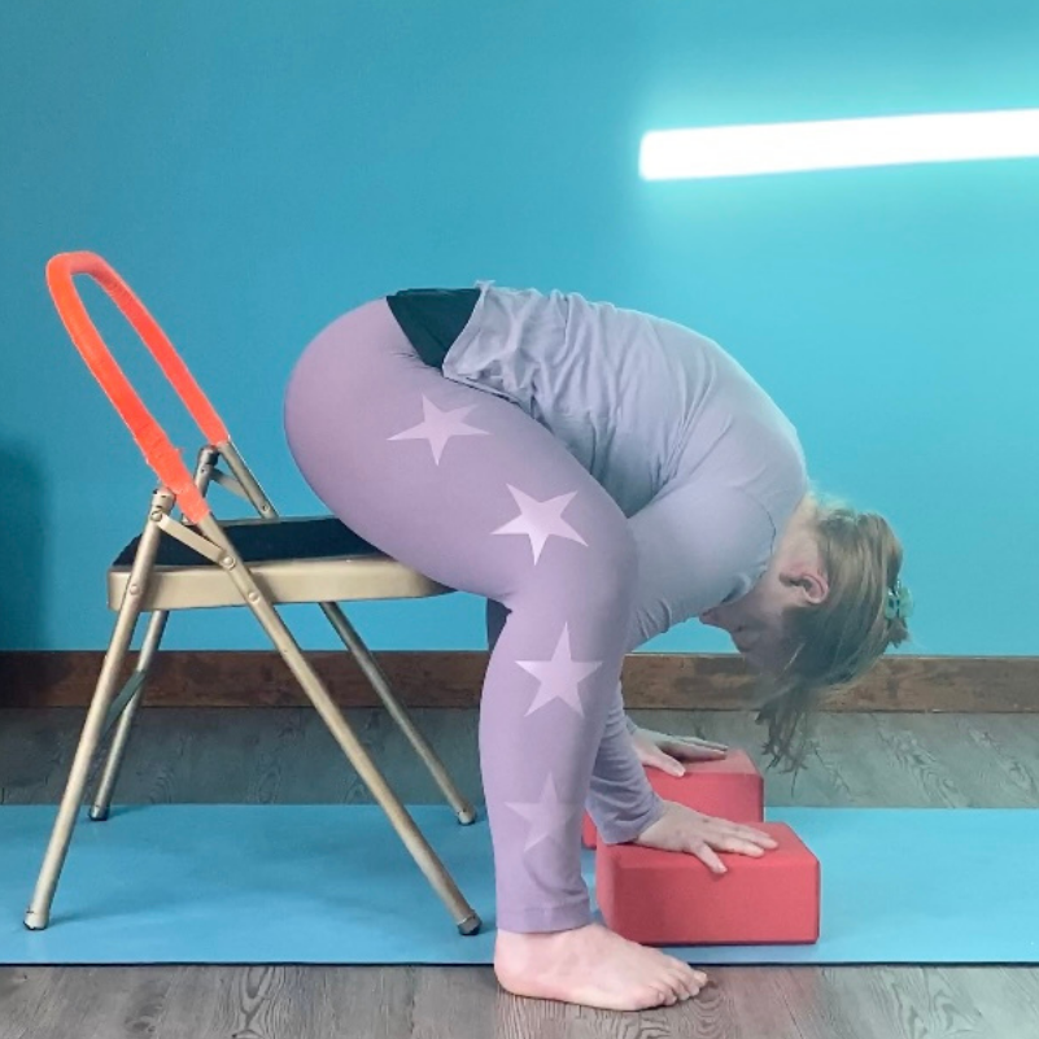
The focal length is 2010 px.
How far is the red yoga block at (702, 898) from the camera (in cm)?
249.4
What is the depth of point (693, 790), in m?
2.789
